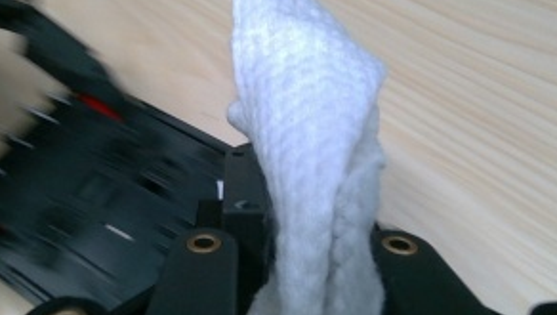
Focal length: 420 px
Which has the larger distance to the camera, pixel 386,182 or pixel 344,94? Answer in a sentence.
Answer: Pixel 386,182 is the farther one.
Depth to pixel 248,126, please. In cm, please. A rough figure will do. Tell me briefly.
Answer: 9 centimetres or so.
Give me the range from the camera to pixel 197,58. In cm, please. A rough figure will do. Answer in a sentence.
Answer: That's 19 centimetres.
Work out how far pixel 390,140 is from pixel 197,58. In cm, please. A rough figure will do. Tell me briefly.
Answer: approx 9 centimetres
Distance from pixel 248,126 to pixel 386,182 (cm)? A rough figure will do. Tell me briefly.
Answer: Just about 8 centimetres.
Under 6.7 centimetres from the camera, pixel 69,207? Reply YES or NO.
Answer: NO
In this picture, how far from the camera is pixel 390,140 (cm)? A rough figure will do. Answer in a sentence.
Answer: I'd say 16 centimetres.
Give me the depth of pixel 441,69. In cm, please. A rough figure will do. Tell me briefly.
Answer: Maybe 18 centimetres.
